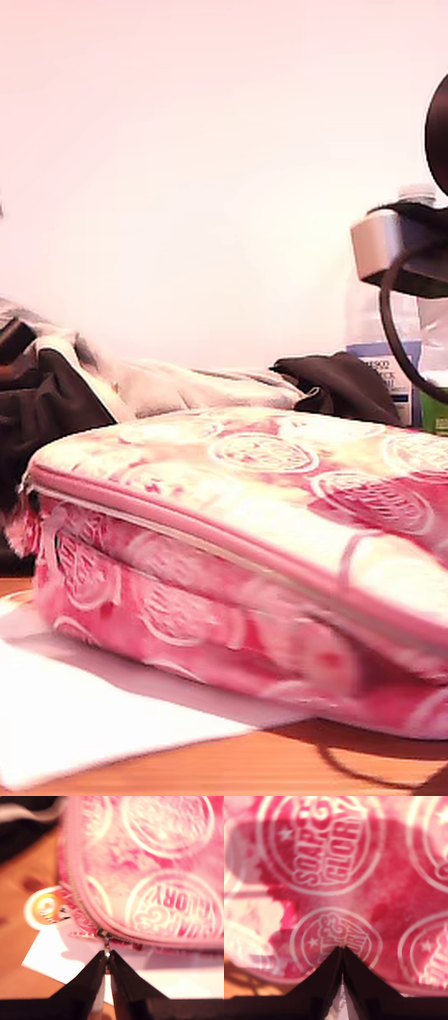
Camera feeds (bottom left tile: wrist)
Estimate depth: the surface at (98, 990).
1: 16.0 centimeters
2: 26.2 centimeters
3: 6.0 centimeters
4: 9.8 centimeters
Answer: 4
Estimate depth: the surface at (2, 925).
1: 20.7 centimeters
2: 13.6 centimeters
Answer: 1
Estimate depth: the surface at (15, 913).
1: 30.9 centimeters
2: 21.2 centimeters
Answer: 2
